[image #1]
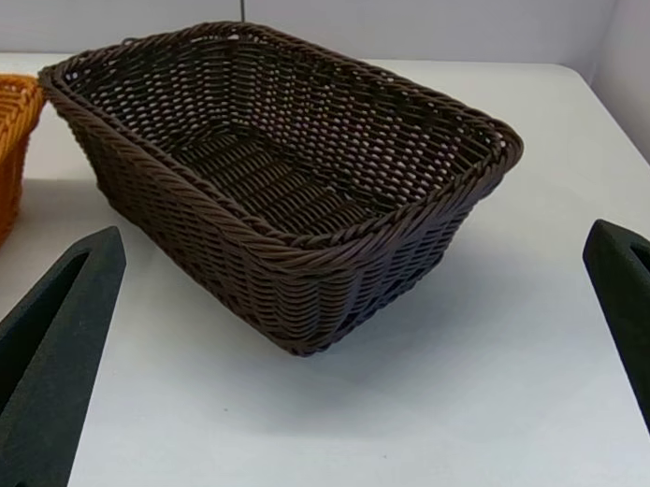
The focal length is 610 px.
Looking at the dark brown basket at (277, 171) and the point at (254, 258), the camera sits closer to the point at (254, 258).
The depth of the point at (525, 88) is 0.655m.
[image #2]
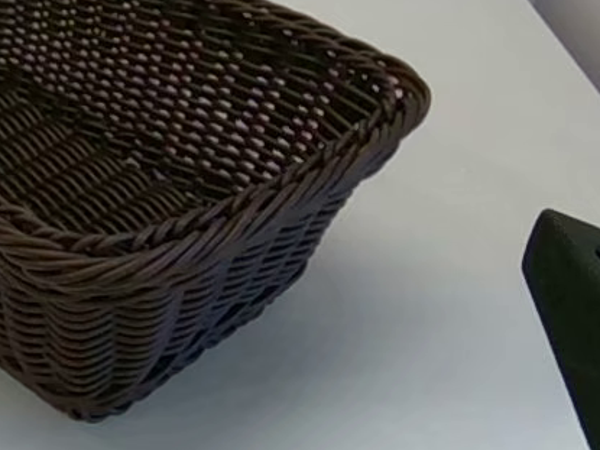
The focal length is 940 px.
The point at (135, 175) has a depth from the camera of 0.455m.
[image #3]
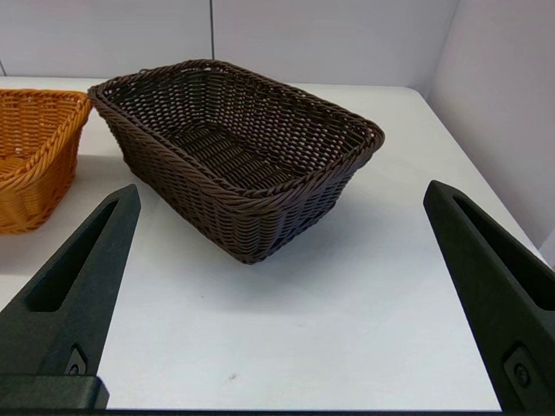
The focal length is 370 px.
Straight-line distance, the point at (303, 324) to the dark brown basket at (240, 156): 0.249m.
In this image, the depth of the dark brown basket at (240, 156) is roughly 0.480m.
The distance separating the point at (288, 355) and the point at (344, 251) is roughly 0.126m.
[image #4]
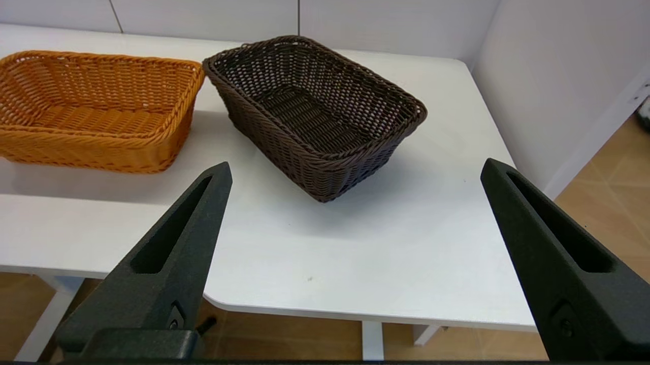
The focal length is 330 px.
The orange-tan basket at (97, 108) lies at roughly 0.544m from the camera.
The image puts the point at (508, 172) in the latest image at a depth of 0.111m.
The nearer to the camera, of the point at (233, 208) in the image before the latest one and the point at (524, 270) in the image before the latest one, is the point at (524, 270) in the image before the latest one.
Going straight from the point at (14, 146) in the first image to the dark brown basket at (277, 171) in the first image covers 0.194m.
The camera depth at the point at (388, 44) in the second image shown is 0.633m.
